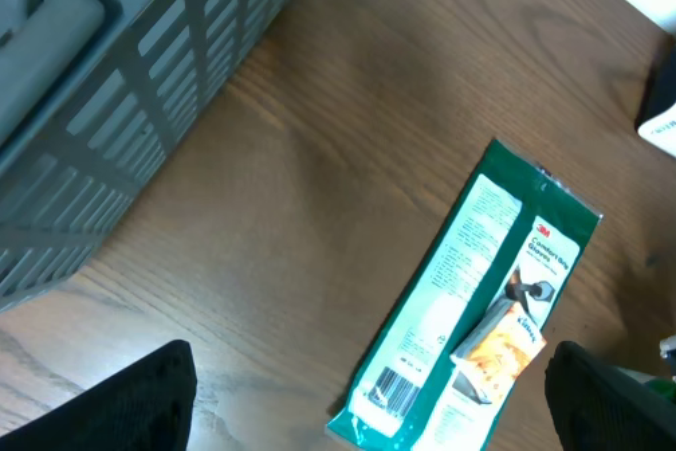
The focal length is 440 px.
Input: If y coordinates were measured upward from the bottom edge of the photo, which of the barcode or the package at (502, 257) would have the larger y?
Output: the package
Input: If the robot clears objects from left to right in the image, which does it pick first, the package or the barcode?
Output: the barcode
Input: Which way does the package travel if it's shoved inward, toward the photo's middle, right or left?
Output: left
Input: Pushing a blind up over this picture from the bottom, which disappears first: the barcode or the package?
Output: the barcode
